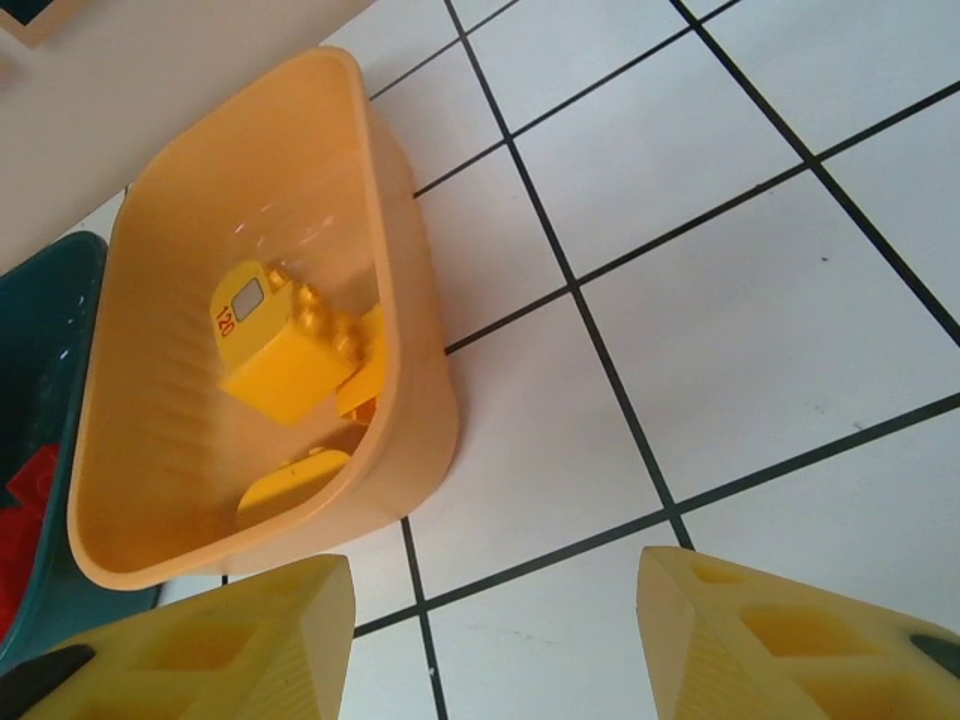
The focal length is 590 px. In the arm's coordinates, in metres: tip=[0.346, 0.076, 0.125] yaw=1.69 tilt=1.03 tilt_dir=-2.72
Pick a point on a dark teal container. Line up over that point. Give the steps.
Dark teal container: at (51, 293)
Going straight down, the gripper lands at: (660, 632)
Offset right in the image ≈ -0.332 m
Offset up in the image ≈ 0.205 m
Image right, in the arm's axes = (cos(yaw), sin(yaw)) = (cos(1.69), sin(1.69)) = (-0.119, 0.993)
Image up, in the arm's axes = (-sin(yaw), cos(yaw)) = (-0.993, -0.119)
Move = offset right × image right + offset up × image up = -0.332 × (-0.119, 0.993) + 0.205 × (-0.993, -0.119) = (-0.164, -0.354) m
New position = tip + move = (0.346, 0.076) + (-0.164, -0.354) = (0.182, -0.278) m
Distance to move = √((-0.164)² + (-0.354)²) = 0.390 m
Already lined up (within 0.02 m)? 0.390 ≥ 0.02, so no
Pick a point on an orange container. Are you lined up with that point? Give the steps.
Orange container: at (291, 176)
Going straight down, the gripper lands at: (660, 632)
Offset right in the image ≈ -0.168 m
Offset up in the image ≈ 0.251 m
Image right, in the arm's axes = (cos(yaw), sin(yaw)) = (cos(1.69), sin(1.69)) = (-0.119, 0.993)
Image up, in the arm's axes = (-sin(yaw), cos(yaw)) = (-0.993, -0.119)
Move = offset right × image right + offset up × image up = -0.168 × (-0.119, 0.993) + 0.251 × (-0.993, -0.119) = (-0.229, -0.197) m
New position = tip + move = (0.346, 0.076) + (-0.229, -0.197) = (0.117, -0.121) m
Distance to move = √((-0.229)² + (-0.197)²) = 0.302 m
Lined up (within 0.02 m)? 0.302 ≥ 0.02, so no
